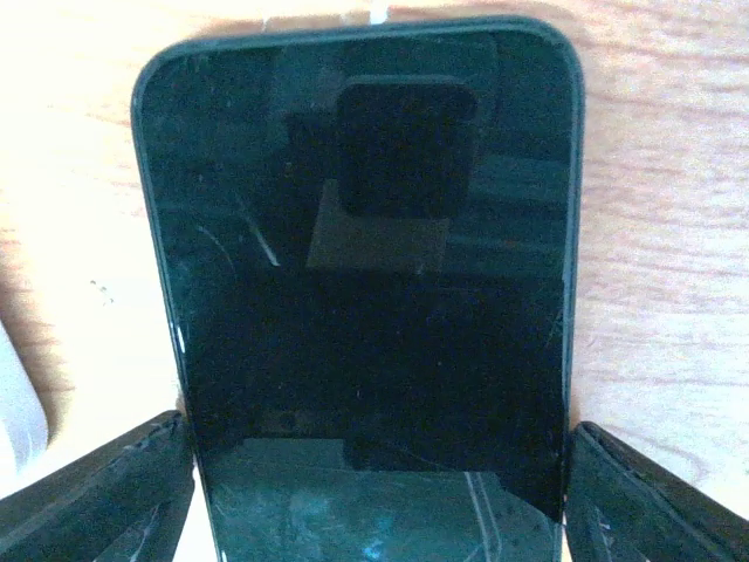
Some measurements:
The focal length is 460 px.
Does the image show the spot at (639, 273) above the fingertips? yes
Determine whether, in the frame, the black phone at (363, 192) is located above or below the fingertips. above
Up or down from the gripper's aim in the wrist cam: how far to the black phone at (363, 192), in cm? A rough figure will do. 5 cm up
